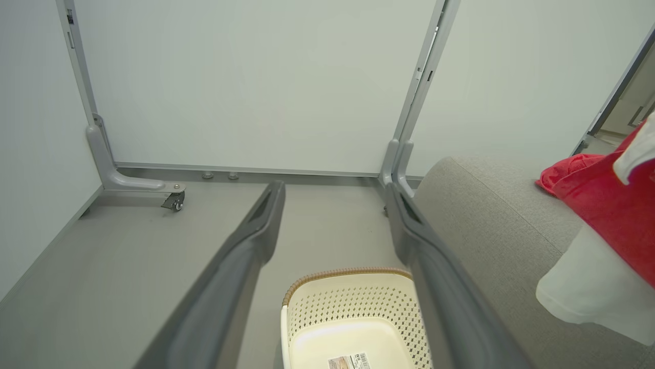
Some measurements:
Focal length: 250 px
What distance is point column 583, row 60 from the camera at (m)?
around 0.942m
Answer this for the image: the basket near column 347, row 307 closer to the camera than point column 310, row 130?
yes
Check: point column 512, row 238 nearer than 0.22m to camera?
no
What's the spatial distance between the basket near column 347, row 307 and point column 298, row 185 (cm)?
around 54.2cm
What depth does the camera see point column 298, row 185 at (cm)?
around 100.1cm
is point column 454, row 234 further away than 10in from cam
yes
